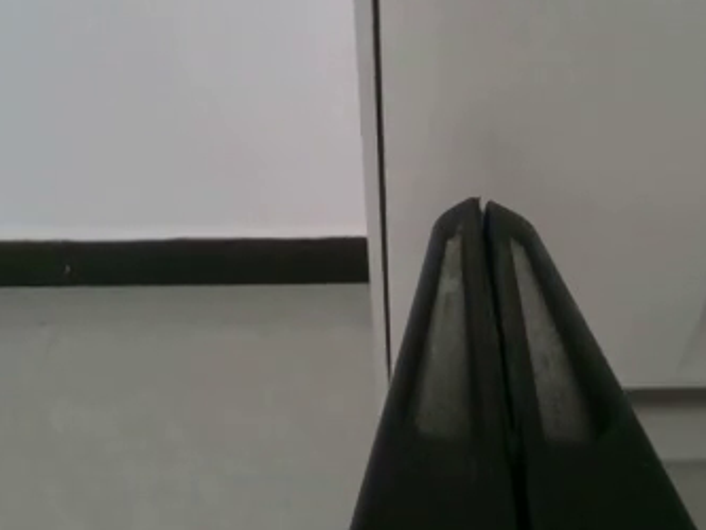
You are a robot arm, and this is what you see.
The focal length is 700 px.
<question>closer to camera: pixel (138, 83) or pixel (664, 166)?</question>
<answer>pixel (664, 166)</answer>
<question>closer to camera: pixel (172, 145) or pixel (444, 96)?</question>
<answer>pixel (444, 96)</answer>
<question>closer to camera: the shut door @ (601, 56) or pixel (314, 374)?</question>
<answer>the shut door @ (601, 56)</answer>
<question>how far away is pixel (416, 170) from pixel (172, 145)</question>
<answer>38.0 cm</answer>
